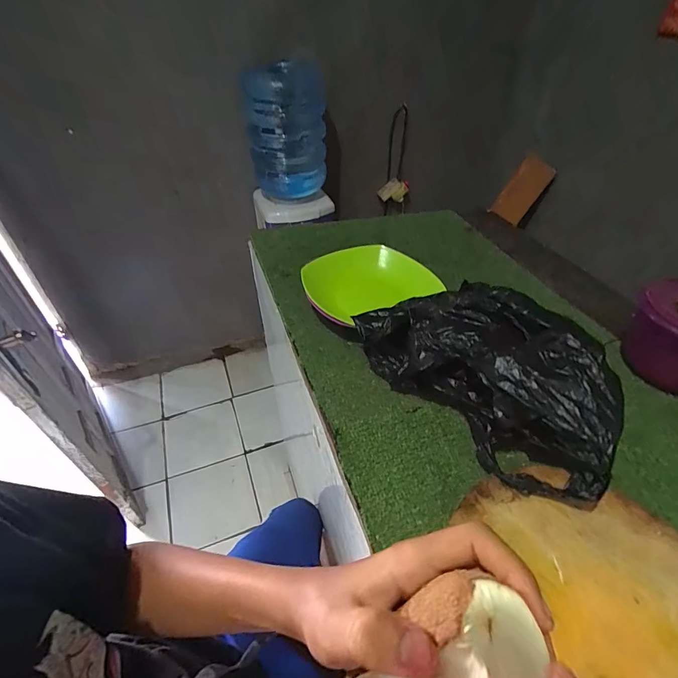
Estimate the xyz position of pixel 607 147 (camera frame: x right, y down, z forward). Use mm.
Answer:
(958, -681, 1338)

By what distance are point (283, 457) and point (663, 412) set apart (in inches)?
51.94

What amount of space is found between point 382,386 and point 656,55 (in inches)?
54.41

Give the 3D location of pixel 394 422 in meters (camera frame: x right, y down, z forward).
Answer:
(0.068, 0.102, 0.461)

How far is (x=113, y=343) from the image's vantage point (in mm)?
2008

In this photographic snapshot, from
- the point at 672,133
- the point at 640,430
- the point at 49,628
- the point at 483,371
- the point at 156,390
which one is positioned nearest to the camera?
the point at 49,628

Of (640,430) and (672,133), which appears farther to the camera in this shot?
(672,133)

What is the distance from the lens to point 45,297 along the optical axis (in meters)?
1.771

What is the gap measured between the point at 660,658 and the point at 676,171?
5.057 ft

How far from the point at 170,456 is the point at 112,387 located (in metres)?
0.536

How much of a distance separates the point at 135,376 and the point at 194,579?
1.928m

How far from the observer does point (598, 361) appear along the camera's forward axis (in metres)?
0.383

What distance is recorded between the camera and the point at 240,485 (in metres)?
1.545

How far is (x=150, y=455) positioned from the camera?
63.00 inches

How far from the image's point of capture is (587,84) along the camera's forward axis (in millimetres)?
1241

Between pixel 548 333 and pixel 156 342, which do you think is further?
pixel 156 342

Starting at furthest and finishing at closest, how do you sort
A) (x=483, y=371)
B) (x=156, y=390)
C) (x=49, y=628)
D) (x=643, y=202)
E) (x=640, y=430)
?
(x=156, y=390) → (x=643, y=202) → (x=640, y=430) → (x=483, y=371) → (x=49, y=628)

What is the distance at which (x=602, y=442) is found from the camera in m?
0.344

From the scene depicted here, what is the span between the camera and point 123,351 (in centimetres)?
204.2

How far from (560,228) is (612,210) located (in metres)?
0.179

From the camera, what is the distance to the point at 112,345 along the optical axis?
2.014 metres

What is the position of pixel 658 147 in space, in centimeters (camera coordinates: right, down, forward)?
(107.8, -64.4, 126.6)

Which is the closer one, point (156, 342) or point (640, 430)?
point (640, 430)
